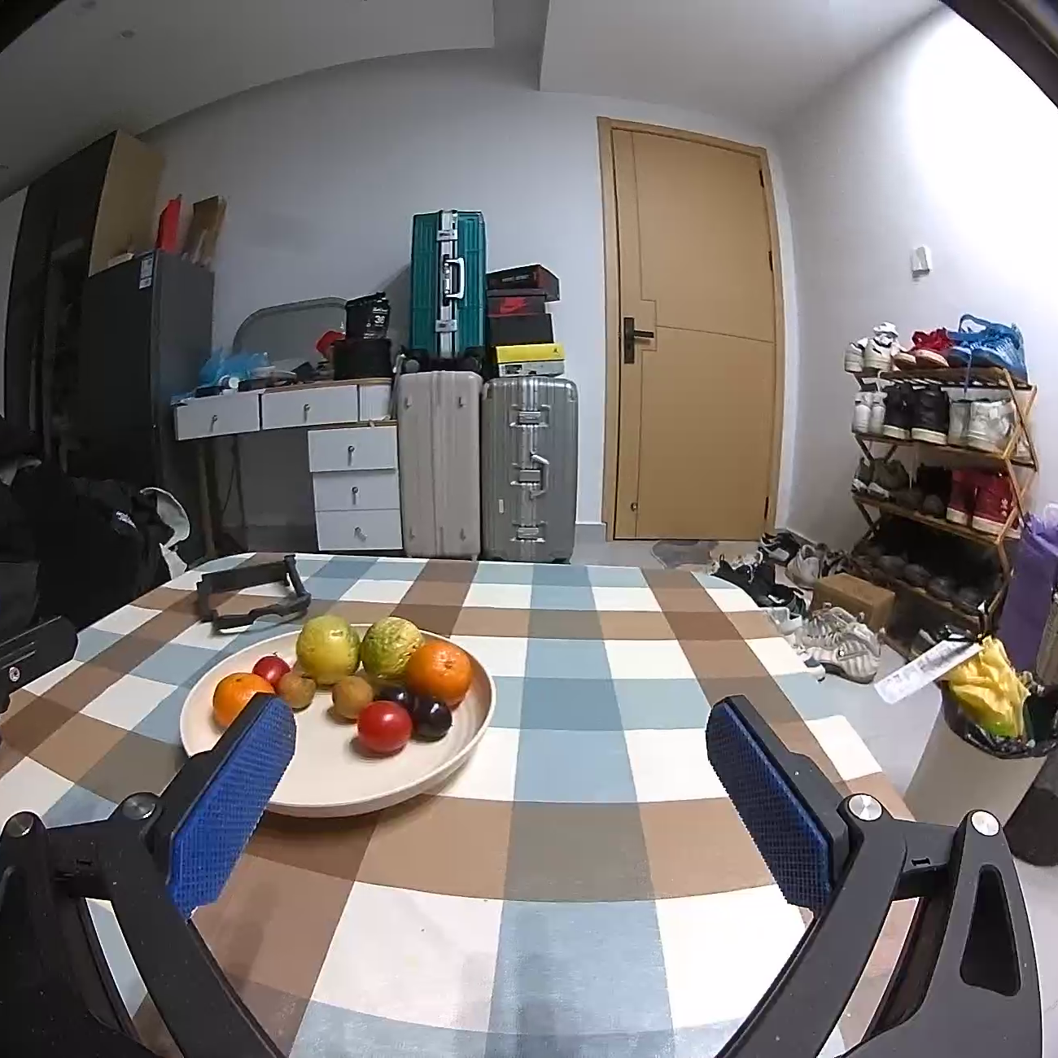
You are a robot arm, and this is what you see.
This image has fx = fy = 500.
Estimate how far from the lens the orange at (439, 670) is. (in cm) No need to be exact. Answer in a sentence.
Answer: The orange at (439, 670) lies at roughly 30 cm from the camera.
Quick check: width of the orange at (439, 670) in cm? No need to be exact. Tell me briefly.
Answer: The breadth of the orange at (439, 670) is about 4 cm.
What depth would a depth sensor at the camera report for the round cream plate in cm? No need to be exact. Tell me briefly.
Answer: The round cream plate sits 25 cm from the camera.
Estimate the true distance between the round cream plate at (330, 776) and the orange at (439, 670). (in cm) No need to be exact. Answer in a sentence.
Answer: Measured in 3D, the distance from the round cream plate at (330, 776) to the orange at (439, 670) is 9 cm.
